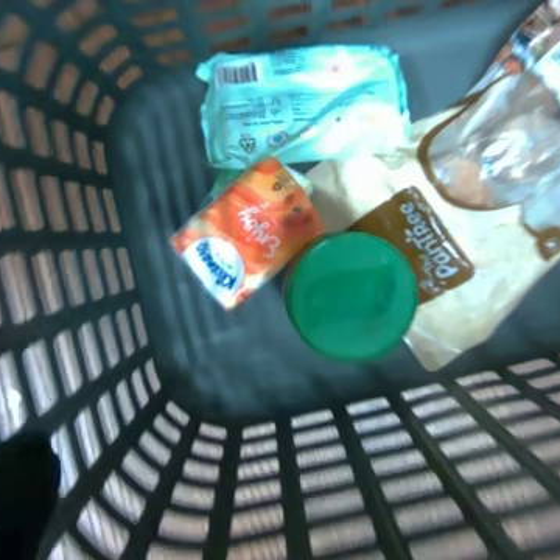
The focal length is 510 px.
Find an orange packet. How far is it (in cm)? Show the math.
Location: (246, 234)
Edge pixels: (197, 276), (302, 185)
Size in pixels = sqrt((302 - 197)^2 + (276 - 185)^2) = 139 px
Actual size: about 7.8 cm
Depth = focal length * actual size / size in pixels = 510 * 7.8 / 139 = 28.6 cm
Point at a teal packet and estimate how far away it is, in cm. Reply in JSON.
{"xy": [301, 101], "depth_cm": 29.9}
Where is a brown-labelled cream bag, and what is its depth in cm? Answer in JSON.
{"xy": [434, 248], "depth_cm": 32.6}
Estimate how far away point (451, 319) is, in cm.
33.3
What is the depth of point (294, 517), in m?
0.222
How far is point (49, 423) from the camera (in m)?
0.194
